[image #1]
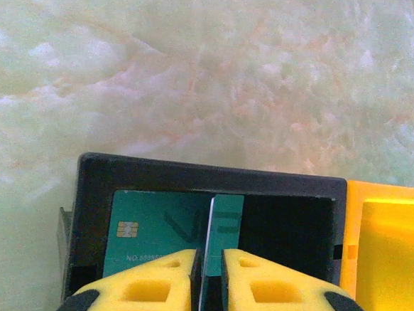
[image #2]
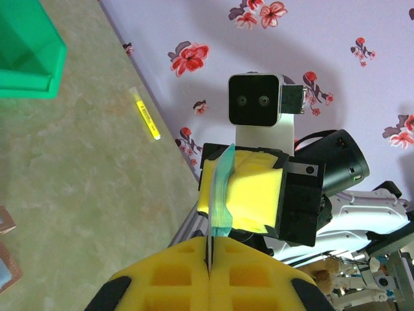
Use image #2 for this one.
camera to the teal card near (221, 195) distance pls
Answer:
12.4 cm
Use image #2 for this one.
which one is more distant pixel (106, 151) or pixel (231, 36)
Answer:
pixel (231, 36)
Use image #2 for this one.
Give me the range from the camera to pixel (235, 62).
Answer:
69.2 cm
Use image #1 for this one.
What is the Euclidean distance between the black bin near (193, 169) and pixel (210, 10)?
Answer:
13.9 cm
